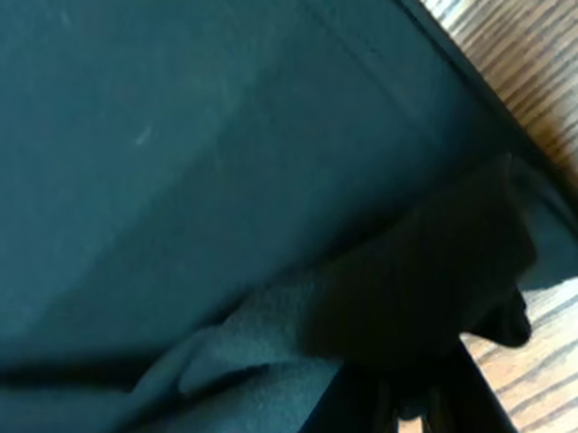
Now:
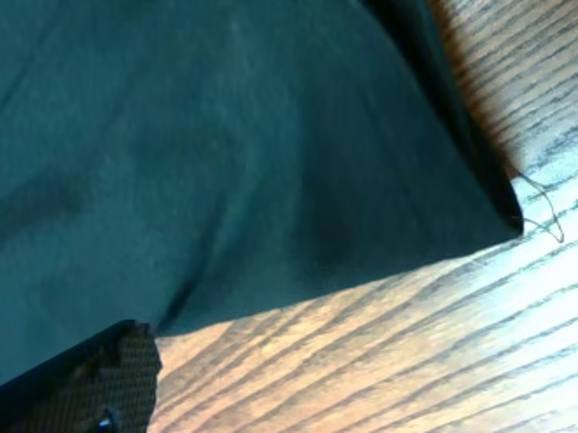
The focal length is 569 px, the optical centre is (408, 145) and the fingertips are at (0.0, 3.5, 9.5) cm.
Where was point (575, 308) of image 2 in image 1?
out of view
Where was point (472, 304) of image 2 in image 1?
[554, 321]
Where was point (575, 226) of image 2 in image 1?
out of view
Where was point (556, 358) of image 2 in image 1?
out of view
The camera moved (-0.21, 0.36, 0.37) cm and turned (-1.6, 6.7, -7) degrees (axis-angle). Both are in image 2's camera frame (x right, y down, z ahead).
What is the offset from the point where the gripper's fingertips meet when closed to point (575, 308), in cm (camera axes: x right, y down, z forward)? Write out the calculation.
Match in image 1: out of view, so can't triangulate
Estimated depth ~ 15.8 cm
Right of the camera = (x - centre x) * depth / focal length = (575 - 408) * 15.8 / 569 = 4.6 cm
Down from the camera = (y - centre y) * depth / focal length = (308 - 145) * 15.8 / 569 = 4.5 cm
From the fingertips = (right, down, depth) - fingertips = (4.6, 4.5, 15.8) - (0.0, 3.5, 9.5) = (4.6, 1.0, 6.3) cm
If I closed now, would that point be between the fingertips? no
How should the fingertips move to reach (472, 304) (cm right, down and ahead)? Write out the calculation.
Match in image 1: (554, 321)
Lens distortion: small
With the camera's turn undone = (554, 321) rotated by (1.6, -6.7, 7) degrees = (463, 312)
Shift in x = 463 - 472 = -9 px, too small to triangulate
Estimated depth ~ 16.5 cm
Right of the camera = (x - centre x) * depth / focal length = (472 - 408) * 16.5 / 569 = 1.9 cm
Down from the camera = (y - centre y) * depth / focal length = (304 - 145) * 16.5 / 569 = 4.6 cm
From the fingertips = (right, down, depth) - fingertips = (1.9, 4.6, 16.5) - (0.0, 3.5, 9.5) = (1.9, 1.1, 7.0) cm
If I closed now, would that point be between the fingertips? no
